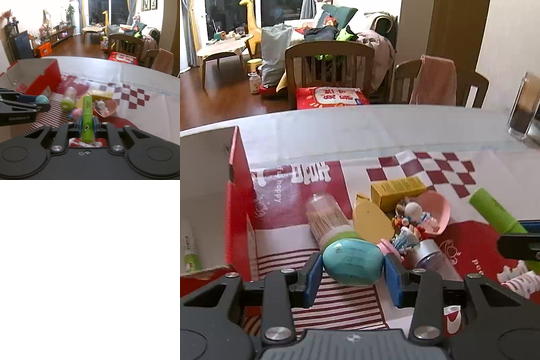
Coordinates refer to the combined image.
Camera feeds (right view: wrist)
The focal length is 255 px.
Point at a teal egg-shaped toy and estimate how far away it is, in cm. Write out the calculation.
Pixel: (352, 260)
Endpoints: (350, 286), (355, 238)
Apparent span = √((355 − 350)² + (286 − 238)²) = 48 px
Real span ≈ 2.9 cm
Depth = focal length × real span ÷ apparent span = 255 × 2.9 ÷ 48 = 15.4 cm
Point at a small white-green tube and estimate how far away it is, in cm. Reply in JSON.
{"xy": [189, 251], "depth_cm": 25.8}
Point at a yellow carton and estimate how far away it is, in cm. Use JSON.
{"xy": [397, 189], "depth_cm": 33.2}
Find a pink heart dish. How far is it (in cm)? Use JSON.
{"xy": [436, 209], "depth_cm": 33.2}
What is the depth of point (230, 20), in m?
3.241
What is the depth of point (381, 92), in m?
2.019
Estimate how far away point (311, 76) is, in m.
1.656
